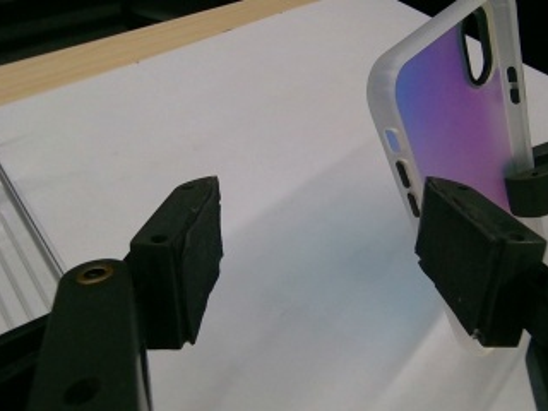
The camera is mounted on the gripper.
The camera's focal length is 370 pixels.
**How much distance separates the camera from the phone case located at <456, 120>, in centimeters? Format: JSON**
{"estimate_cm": 14.1}

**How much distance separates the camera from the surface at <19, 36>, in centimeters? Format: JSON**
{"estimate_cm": 149.9}

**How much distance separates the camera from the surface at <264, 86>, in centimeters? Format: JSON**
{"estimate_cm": 38.3}

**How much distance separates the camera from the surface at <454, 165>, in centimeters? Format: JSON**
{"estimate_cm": 14.8}

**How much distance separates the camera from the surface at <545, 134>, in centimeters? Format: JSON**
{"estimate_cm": 37.0}

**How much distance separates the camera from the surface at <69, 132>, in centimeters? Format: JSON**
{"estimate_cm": 32.0}

